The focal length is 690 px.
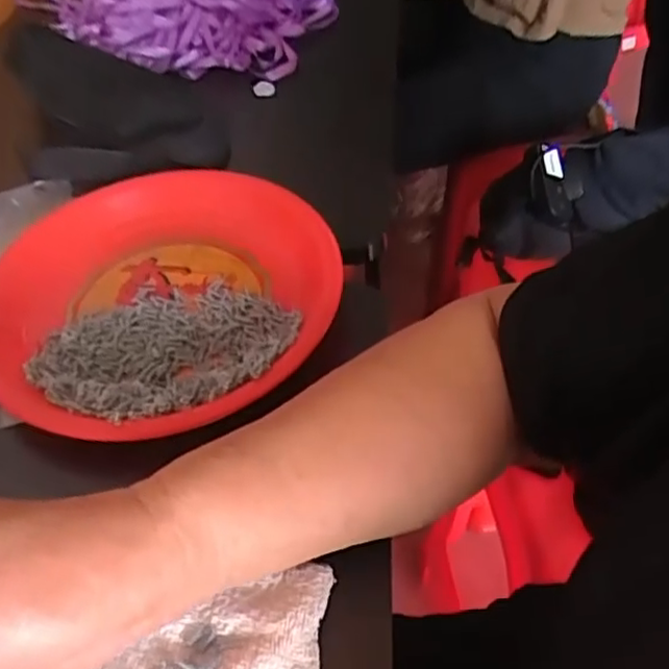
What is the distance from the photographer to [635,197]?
929 mm

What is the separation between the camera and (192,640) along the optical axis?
0.288 metres

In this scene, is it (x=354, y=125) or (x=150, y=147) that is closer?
(x=150, y=147)

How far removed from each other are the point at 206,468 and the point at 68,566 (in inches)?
2.43

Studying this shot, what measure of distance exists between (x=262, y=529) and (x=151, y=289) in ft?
0.838

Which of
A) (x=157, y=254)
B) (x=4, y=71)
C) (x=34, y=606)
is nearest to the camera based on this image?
(x=34, y=606)

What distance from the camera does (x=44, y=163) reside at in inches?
21.67

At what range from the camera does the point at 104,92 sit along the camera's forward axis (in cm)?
55.9

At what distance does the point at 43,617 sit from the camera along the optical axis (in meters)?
0.197

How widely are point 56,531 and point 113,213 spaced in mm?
340

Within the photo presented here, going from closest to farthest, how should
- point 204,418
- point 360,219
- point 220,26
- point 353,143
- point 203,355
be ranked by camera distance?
point 204,418 → point 203,355 → point 220,26 → point 353,143 → point 360,219

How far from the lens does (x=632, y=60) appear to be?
6.921 feet

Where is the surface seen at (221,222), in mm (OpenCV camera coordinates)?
(-82, -81, 504)

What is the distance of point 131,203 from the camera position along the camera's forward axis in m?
0.506

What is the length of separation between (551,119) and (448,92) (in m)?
0.312

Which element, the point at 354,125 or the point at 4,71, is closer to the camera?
the point at 4,71

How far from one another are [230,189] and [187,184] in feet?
0.112

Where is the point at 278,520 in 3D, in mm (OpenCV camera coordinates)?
(-21, 71, 259)

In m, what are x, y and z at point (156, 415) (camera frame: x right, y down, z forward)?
(-0.098, 0.045, 0.380)

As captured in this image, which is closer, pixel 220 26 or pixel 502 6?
pixel 220 26

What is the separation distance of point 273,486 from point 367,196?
100.3 centimetres

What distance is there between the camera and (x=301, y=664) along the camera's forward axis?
0.278 metres

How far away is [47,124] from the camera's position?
2.057 ft
